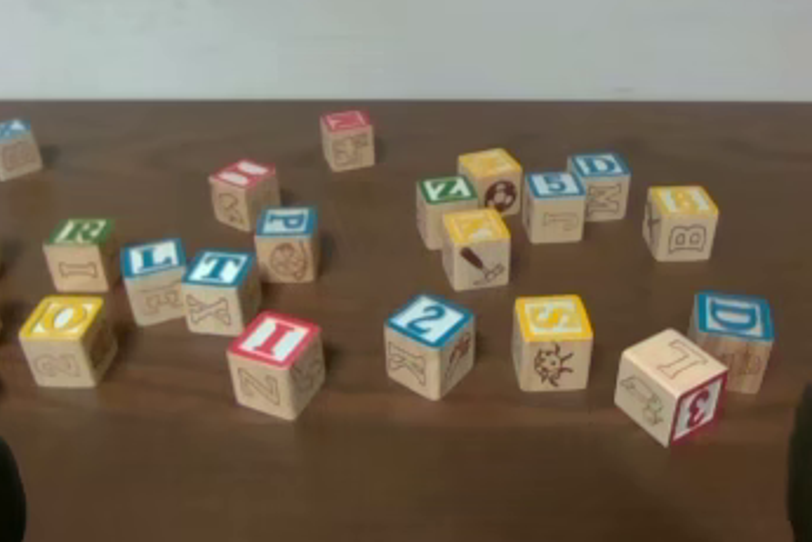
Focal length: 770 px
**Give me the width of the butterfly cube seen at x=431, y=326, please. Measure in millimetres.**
42

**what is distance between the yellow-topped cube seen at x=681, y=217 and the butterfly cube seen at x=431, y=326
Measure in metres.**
0.161

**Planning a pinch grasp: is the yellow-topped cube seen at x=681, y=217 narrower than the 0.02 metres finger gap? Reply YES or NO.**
NO

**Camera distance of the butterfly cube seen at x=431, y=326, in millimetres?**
329

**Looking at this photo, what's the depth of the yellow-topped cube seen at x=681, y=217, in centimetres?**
40.3

